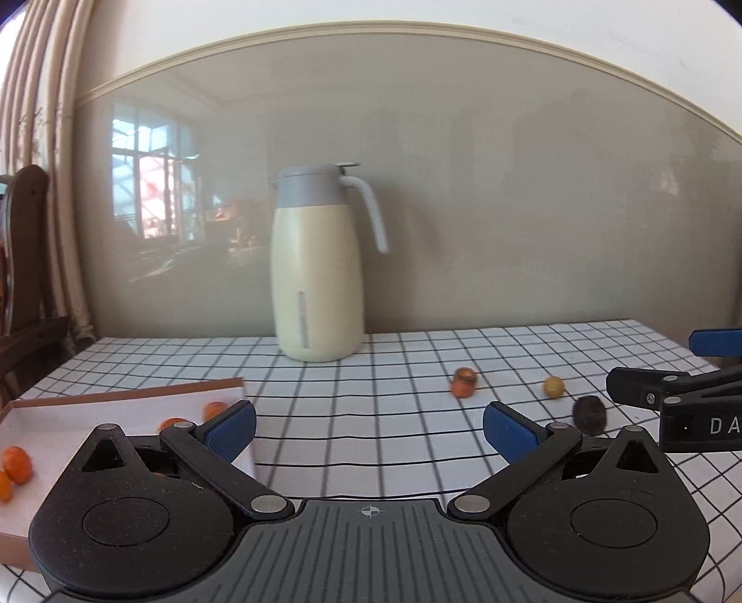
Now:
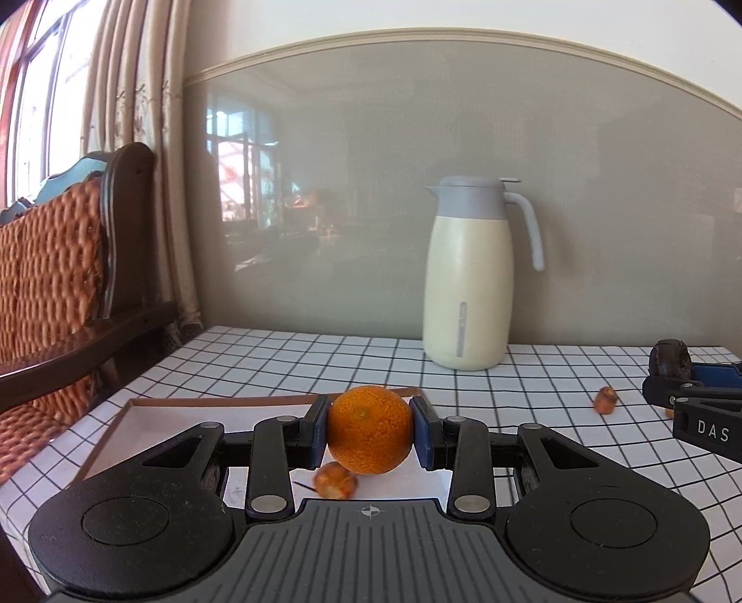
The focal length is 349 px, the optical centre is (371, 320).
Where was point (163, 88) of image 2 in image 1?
[56, 110]
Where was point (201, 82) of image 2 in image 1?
[92, 101]
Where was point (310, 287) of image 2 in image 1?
[181, 293]
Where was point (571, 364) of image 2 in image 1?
[437, 348]
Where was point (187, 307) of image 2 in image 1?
[79, 321]
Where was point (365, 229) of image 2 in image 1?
[224, 231]
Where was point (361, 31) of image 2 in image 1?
[227, 38]
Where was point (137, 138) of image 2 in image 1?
[34, 160]
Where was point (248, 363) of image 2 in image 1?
[120, 368]
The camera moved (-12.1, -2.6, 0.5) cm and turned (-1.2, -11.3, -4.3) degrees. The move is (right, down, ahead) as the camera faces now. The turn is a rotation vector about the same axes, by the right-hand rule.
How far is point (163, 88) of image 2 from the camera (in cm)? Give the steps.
In image 1: (56, 110)
Lens distortion: too large to triangulate
Depth by eye: about 51.0 cm
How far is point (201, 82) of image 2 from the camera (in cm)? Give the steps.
In image 1: (92, 101)
Lens distortion: too large to triangulate
Depth by eye: about 54.5 cm
